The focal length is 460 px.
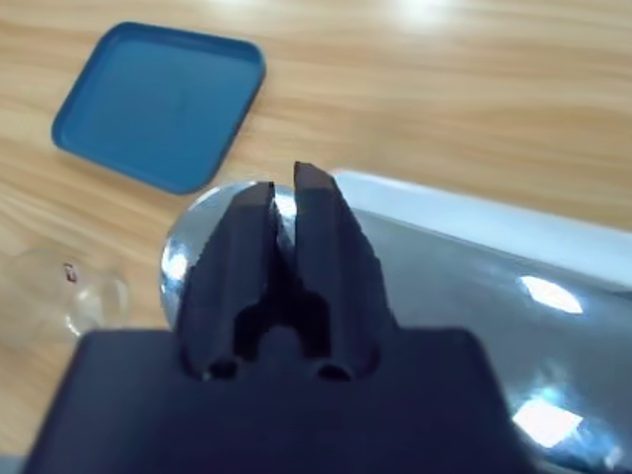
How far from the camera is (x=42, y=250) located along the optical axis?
0.457m

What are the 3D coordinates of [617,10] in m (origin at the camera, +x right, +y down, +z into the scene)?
(0.220, -0.166, 0.345)

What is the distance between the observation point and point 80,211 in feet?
1.498

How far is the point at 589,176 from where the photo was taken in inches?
12.50

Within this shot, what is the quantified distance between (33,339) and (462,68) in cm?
45.8

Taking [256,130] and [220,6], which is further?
[220,6]

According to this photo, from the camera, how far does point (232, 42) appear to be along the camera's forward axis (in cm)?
44.1

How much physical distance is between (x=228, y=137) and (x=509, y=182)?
0.779 feet

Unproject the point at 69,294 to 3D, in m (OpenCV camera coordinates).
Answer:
(-0.238, 0.056, 0.427)

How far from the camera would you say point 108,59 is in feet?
1.688

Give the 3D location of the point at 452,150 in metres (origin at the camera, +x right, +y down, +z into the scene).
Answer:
(0.103, -0.066, 0.353)

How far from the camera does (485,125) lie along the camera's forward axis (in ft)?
1.150

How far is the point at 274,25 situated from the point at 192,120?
0.124m

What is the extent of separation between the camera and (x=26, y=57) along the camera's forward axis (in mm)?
570

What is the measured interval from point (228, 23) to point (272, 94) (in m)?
0.113

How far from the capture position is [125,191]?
445 millimetres

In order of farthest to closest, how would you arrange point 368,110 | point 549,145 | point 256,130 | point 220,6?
point 220,6 → point 256,130 → point 368,110 → point 549,145

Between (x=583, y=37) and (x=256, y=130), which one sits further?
(x=256, y=130)

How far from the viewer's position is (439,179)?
34.8 cm

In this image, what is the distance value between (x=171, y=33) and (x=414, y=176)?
314mm

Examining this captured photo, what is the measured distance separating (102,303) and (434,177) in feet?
1.021

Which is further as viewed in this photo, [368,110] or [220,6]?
[220,6]

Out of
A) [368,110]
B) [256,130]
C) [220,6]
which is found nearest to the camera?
[368,110]
